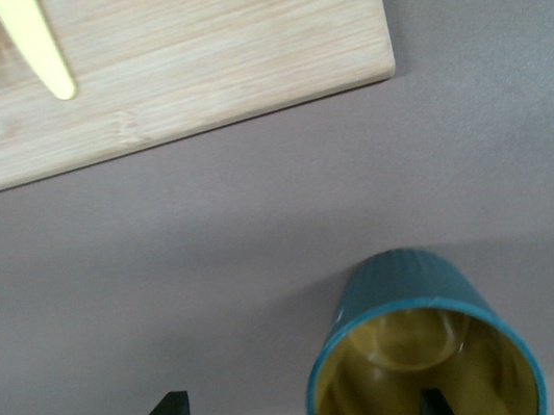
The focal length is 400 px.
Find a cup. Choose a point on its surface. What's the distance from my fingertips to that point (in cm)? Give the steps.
Where the fingertips would meet: pixel (305, 397), depth ~ 16.4 cm
Cup: pixel (413, 328), depth ~ 22.1 cm
Ahead = object depth - fingertip depth = 22.1 - 16.4 = 5.7 cm
Right of the fingertips ~ 5.6 cm
Down from the fingertips ~ -1.8 cm
Total distance = sqrt(ahead**2 + right**2 + down**2) = sqrt(5.7**2 + 5.6**2 + (-1.8)**2) = 8.2 cm
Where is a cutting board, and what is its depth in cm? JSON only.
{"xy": [166, 70], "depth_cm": 20.2}
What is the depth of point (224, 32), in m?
0.197
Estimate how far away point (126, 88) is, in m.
0.206
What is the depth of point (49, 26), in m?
0.201
